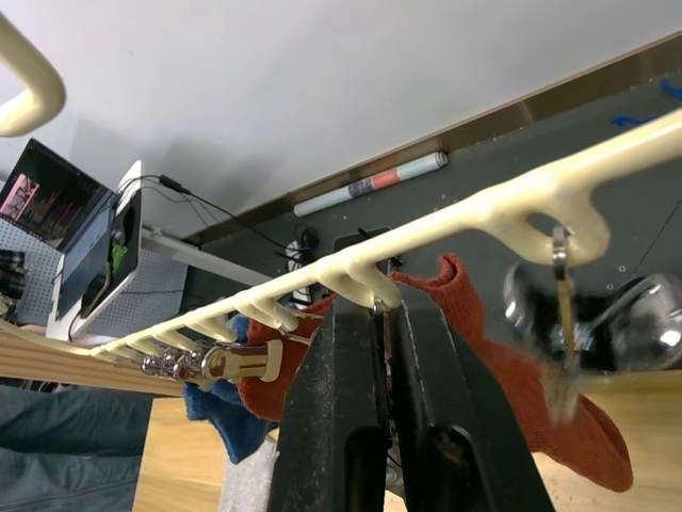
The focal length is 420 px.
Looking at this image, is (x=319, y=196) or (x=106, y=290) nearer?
(x=106, y=290)

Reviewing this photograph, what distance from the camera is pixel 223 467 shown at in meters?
0.48

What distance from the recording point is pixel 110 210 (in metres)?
1.12

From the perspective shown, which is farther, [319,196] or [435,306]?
[319,196]

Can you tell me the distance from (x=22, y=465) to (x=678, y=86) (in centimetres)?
157.3

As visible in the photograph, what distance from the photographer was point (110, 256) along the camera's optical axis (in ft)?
3.36

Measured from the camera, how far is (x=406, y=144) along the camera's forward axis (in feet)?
3.99

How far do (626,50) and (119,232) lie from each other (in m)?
1.23

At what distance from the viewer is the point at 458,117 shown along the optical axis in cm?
110.8

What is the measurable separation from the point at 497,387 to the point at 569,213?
2.9 cm

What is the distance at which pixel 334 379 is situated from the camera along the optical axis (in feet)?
0.21

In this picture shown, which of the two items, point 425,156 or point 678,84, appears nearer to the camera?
point 678,84

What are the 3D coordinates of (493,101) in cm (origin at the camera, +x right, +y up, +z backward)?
(38.8, 38.3, -104.6)

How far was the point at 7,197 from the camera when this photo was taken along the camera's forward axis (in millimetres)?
1164

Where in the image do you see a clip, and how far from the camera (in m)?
(386, 320), 0.084 m

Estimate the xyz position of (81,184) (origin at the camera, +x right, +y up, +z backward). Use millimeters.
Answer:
(-738, 196, -1166)

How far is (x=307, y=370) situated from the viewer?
0.07m

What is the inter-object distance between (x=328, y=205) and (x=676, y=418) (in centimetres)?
127.7
